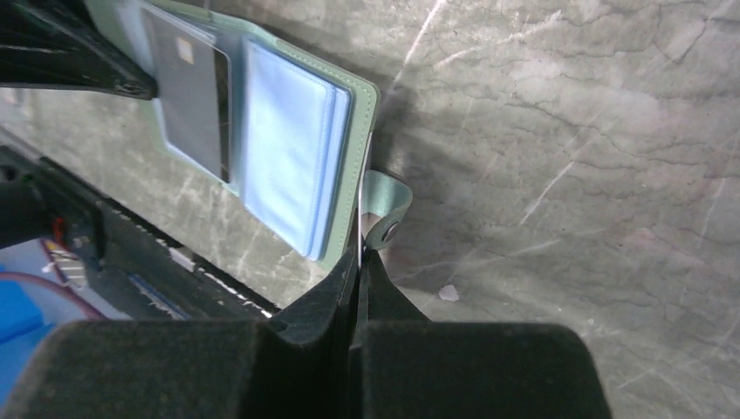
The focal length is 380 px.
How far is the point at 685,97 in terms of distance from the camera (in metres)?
0.114

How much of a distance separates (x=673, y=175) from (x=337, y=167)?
12.6 cm

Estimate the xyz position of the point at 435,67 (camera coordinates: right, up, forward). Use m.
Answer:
(0.023, 0.056, 0.151)

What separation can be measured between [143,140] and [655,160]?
1.008 feet

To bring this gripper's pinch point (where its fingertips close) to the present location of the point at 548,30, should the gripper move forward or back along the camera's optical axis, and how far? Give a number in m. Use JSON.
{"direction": "back", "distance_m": 0.022}

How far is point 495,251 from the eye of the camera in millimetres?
161

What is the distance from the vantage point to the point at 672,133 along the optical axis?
118mm

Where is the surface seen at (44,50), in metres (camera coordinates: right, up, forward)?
(-0.163, 0.077, 0.184)

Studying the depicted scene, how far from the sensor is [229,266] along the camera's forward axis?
0.883 ft

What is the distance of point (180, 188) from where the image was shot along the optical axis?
0.889ft

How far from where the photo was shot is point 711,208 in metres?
0.119

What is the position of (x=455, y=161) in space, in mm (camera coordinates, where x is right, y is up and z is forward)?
(33, 19, 158)

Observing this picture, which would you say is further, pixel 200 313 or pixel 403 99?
pixel 200 313

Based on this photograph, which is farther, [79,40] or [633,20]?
[79,40]

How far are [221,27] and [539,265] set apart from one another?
0.602 ft

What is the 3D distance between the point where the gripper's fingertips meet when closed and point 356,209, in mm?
36

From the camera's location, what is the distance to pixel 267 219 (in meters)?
0.211

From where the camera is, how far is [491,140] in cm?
14.8

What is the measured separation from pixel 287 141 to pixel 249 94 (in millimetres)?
32

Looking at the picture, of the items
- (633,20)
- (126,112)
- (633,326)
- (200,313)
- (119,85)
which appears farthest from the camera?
(200,313)

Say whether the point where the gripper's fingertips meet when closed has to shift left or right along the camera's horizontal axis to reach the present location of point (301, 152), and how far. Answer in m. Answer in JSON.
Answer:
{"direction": "left", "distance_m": 0.030}

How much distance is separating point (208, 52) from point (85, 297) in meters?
0.402

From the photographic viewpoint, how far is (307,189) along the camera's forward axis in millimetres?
186

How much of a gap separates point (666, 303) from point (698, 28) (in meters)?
0.090

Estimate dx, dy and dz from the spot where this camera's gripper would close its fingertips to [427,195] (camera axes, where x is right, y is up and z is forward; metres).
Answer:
(0.028, 0.024, 0.021)

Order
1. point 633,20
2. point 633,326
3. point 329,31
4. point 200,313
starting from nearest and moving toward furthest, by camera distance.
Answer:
point 633,20 → point 633,326 → point 329,31 → point 200,313

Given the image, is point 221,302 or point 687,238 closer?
point 687,238
